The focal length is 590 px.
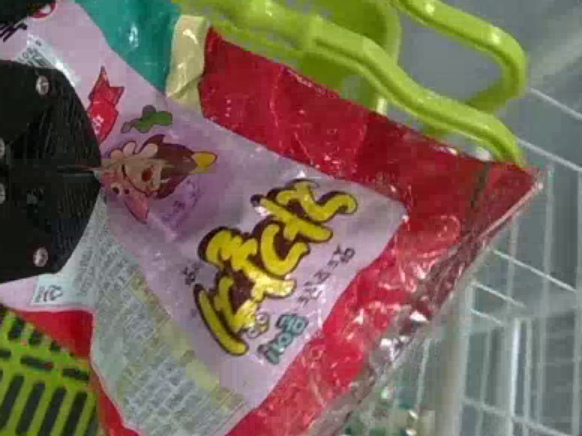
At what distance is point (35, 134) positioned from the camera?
0.477 feet

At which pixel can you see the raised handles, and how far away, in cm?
(330,48), 16.6 cm

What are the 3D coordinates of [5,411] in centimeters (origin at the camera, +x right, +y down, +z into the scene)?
(-16.9, 11.4, 35.9)

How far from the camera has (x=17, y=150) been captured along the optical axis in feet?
0.470

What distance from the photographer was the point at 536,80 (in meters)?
0.322

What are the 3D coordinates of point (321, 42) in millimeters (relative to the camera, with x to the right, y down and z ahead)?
(9, -50, 164)

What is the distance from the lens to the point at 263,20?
160 millimetres

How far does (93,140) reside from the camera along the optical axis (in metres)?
0.163

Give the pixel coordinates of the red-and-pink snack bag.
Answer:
(305, 150)

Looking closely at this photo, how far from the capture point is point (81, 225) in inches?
6.32

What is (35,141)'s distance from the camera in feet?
0.481

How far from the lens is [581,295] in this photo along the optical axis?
580mm

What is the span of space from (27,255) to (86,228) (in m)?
0.020
